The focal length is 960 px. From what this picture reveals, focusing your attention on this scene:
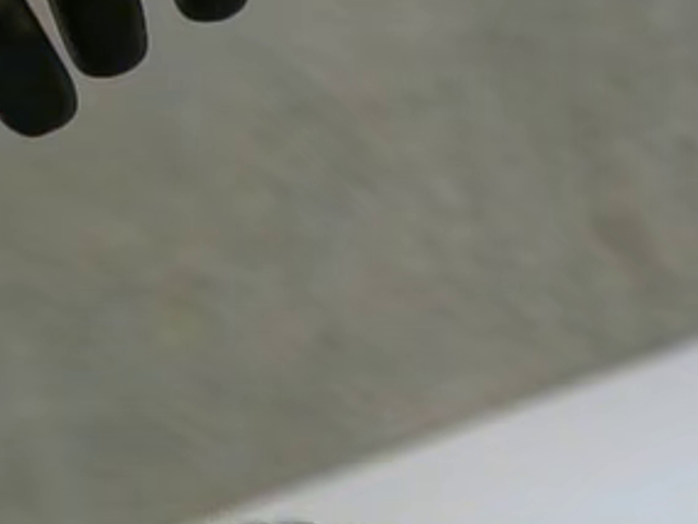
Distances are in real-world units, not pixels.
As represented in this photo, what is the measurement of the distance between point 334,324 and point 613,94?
0.874 feet

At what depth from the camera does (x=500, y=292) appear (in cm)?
72.6

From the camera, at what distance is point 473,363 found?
0.732m

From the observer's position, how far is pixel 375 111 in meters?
0.689

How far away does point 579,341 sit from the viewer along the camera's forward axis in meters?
0.742

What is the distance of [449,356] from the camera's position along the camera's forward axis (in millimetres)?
728

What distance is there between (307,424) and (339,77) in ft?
0.834

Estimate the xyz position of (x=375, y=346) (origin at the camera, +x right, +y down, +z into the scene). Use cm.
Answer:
(2.1, 6.4, 71.8)

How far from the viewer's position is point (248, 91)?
67.4 centimetres

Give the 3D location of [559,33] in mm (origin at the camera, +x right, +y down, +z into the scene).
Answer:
(152, -163, 699)

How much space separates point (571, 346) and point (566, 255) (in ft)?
0.237

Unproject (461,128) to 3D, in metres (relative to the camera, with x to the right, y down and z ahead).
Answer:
(0.082, -0.095, 0.700)

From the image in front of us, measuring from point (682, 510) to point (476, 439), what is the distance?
0.175 metres

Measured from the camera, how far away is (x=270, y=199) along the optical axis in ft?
2.260

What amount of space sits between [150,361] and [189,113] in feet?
0.579

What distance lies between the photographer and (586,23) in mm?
701

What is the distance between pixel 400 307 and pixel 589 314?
0.150 meters

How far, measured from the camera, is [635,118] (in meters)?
0.719
